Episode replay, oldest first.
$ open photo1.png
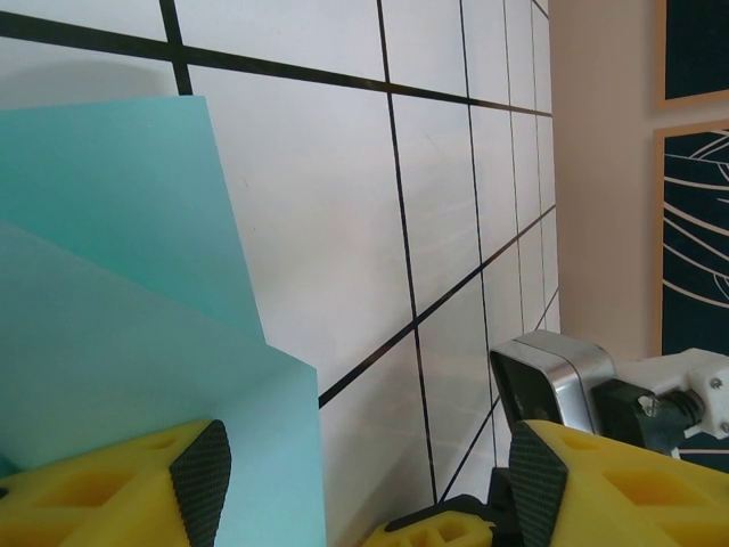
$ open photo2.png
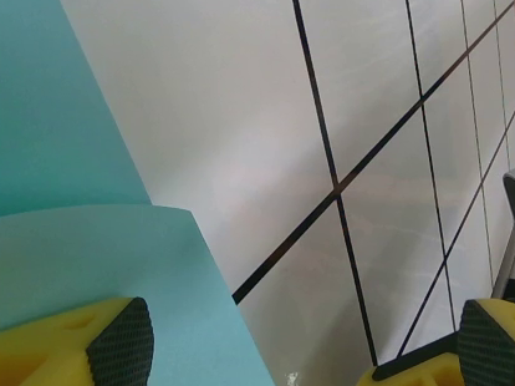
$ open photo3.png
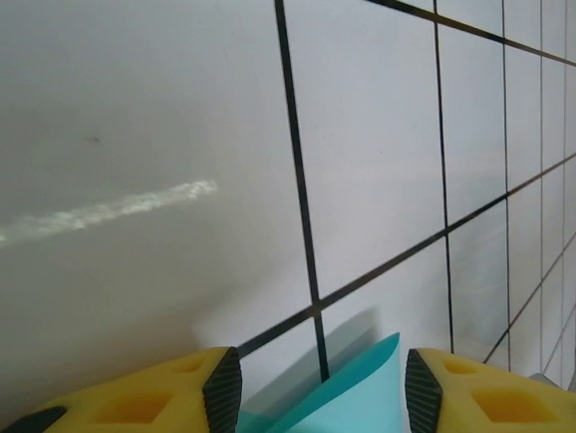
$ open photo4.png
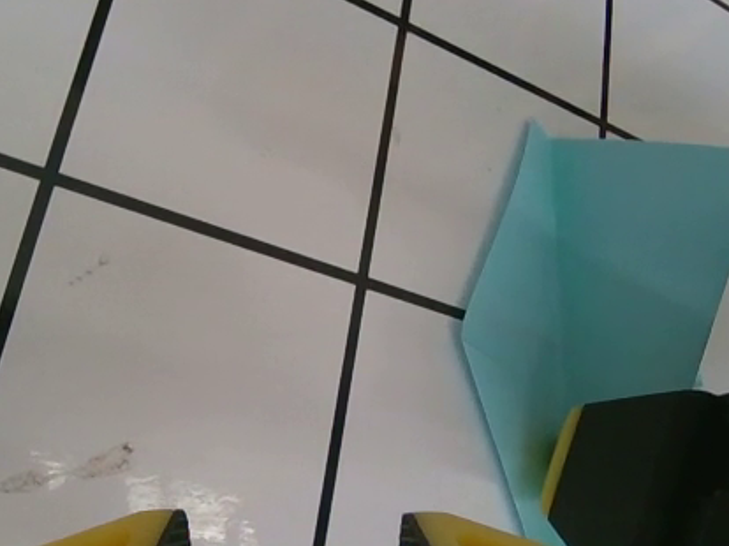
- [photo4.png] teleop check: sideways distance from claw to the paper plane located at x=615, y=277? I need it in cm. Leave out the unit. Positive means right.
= +11.4
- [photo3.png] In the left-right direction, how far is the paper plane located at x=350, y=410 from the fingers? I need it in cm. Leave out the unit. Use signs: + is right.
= +0.9
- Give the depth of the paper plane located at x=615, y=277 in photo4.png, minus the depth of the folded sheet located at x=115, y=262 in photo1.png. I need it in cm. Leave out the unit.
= 16.0
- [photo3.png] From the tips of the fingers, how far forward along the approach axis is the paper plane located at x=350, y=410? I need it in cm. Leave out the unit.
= 1.9
